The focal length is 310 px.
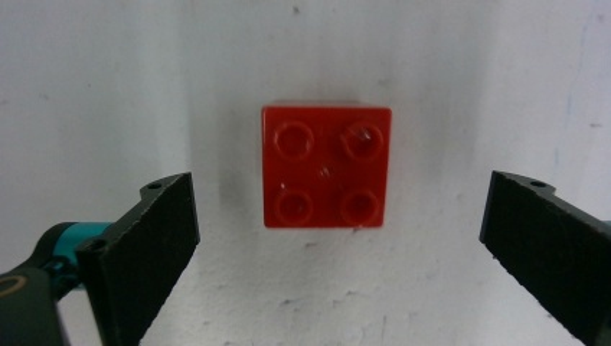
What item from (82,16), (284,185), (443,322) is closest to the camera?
(284,185)

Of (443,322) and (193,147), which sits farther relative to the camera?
(443,322)

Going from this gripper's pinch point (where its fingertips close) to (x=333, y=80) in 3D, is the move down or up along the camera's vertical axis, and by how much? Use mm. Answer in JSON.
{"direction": "up", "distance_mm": 39}

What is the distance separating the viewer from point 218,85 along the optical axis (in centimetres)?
10.8

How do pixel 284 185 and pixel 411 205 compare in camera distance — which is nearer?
pixel 284 185

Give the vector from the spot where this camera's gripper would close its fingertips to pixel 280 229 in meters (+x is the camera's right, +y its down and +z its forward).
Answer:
(-0.018, 0.016, 0.009)

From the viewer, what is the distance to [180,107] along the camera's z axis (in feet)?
0.357

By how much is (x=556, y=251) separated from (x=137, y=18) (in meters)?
0.134

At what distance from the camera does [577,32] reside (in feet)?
0.354

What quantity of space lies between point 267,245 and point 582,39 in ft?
0.443

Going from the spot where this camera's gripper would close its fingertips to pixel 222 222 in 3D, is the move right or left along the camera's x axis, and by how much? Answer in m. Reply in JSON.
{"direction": "left", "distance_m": 0.040}

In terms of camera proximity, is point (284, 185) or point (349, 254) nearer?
point (284, 185)

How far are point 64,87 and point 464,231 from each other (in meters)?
0.156

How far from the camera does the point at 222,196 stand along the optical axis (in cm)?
11.7

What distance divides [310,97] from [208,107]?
36 millimetres

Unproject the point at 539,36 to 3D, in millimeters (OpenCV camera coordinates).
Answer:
(82, -47, 108)

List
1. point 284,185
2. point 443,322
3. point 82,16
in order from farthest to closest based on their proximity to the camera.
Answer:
1. point 443,322
2. point 82,16
3. point 284,185

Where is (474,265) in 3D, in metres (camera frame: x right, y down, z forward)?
(0.070, 0.039, 0.128)

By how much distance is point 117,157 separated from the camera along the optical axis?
0.112 metres

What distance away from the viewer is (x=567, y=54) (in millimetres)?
110

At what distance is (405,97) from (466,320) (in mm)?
100

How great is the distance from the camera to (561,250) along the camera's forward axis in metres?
0.069

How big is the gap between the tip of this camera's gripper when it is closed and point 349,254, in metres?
0.030

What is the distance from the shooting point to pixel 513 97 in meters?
0.112

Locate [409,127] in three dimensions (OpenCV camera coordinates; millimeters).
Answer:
(38, -16, 113)

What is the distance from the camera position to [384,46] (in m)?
0.107

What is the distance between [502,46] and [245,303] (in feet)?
0.448
